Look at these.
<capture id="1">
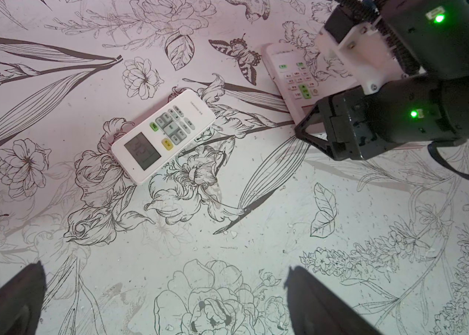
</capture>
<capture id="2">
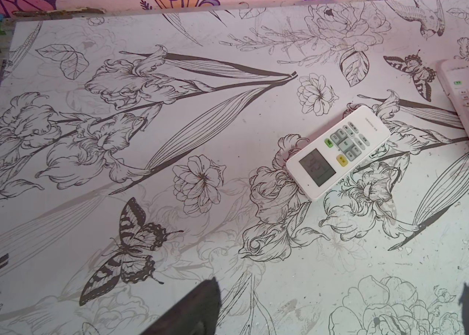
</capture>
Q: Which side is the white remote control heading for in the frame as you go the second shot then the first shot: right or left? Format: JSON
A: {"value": "left"}
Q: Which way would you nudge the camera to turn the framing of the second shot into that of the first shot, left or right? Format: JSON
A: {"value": "right"}
